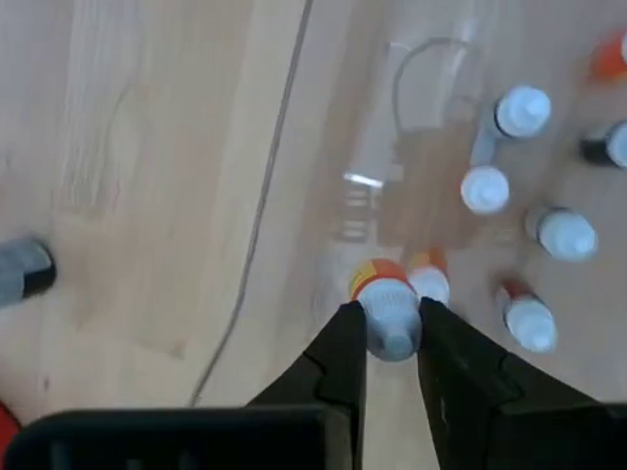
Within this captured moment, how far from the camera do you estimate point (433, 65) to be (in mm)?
182

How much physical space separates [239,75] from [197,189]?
61mm

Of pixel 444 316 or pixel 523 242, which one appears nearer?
pixel 444 316

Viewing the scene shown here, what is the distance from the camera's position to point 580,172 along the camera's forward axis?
6.87 inches

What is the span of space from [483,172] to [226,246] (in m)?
0.13

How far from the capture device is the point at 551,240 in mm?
153

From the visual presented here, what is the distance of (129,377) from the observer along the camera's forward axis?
259 mm

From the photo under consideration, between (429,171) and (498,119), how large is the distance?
1.78 inches

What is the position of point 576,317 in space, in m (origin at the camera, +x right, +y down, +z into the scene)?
(0.122, 0.039, 0.186)

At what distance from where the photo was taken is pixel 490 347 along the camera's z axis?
7.4 cm

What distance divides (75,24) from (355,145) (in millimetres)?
157

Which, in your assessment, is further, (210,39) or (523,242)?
(210,39)

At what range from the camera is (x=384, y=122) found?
19.2cm

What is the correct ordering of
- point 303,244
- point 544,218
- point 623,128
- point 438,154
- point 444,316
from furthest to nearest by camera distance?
1. point 303,244
2. point 438,154
3. point 544,218
4. point 623,128
5. point 444,316

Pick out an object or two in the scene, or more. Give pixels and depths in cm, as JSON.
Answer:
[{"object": "orange food coloring bottle", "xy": [385, 317], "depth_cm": 9.4}]

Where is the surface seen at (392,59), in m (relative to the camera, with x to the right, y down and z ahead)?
(0.035, -0.078, 0.186)

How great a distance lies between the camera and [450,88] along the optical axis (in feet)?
0.60

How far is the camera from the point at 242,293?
0.749 feet
